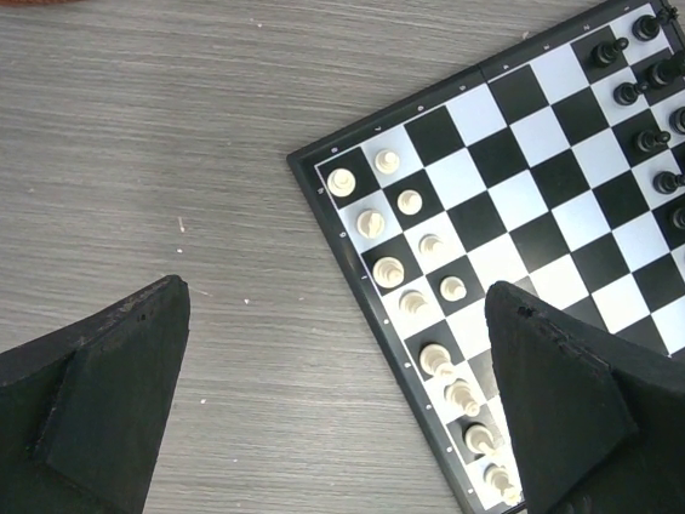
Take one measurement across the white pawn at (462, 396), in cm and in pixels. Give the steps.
Physical span ≈ 2.6 cm
Edges: (450, 384), (478, 412)
Span in pixels = √((478 - 450)² + (412 - 384)²) = 40 px
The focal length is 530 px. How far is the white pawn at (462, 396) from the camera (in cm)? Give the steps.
Depth = focal length × physical span / span in pixels = 530 × 2.6 / 40 = 34.5 cm
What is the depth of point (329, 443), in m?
0.356
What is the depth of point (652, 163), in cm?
35.5
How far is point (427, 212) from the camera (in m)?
0.345
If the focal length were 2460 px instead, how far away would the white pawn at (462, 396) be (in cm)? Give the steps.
Depth = focal length × physical span / span in pixels = 2460 × 2.6 / 40 = 159.9 cm
